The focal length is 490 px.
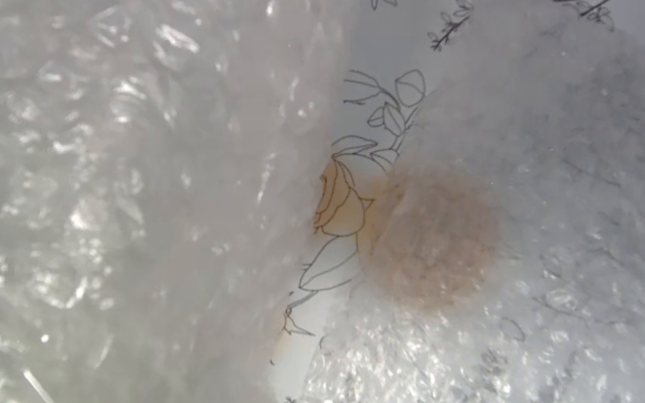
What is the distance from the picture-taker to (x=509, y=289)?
153mm

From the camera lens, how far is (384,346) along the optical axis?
0.494 ft

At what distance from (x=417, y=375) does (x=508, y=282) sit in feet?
0.121

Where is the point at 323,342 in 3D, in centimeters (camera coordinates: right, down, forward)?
(0.0, 3.9, 14.9)

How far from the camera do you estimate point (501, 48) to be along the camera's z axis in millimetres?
144

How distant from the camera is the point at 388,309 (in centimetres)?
14.9

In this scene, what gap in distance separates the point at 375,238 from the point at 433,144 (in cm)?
3.0

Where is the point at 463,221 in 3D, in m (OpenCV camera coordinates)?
(0.040, 0.005, 0.149)

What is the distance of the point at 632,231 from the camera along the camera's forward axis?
6.05 inches

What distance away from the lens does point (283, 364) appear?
0.486ft

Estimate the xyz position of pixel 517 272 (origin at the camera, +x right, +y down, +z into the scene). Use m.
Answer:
(0.056, 0.019, 0.152)

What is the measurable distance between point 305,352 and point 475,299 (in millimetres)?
52

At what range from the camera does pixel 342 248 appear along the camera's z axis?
146 millimetres

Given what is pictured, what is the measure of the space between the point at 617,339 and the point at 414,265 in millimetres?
64

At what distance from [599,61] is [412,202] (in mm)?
65

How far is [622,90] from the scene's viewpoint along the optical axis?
0.489 feet

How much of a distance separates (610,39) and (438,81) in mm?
50

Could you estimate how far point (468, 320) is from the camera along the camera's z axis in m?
0.152
